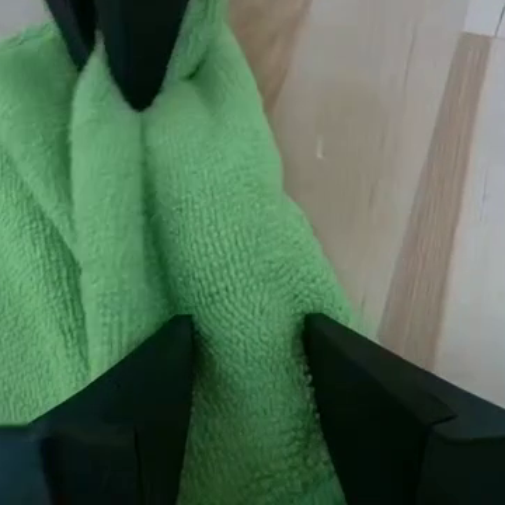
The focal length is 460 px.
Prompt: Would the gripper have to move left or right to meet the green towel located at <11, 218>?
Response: left

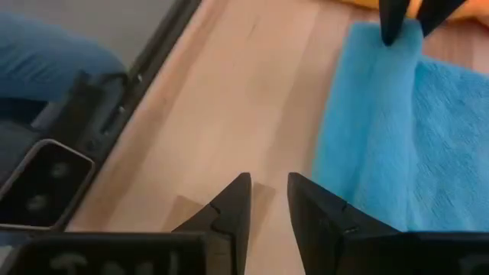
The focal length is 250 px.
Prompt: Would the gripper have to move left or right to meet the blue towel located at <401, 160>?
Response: right

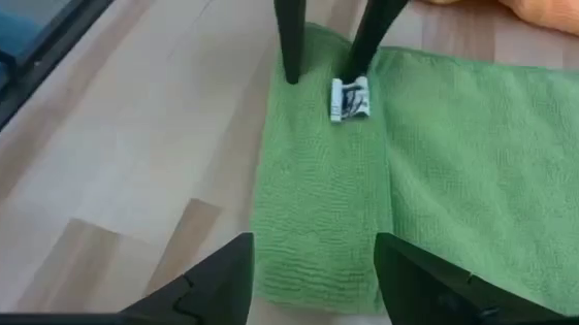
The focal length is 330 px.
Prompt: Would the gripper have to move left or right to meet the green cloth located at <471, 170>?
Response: right

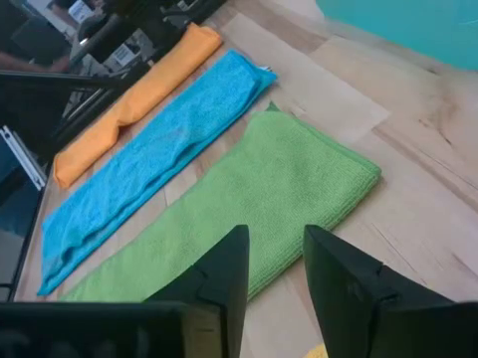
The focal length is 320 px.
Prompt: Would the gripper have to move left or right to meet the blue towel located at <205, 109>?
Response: left

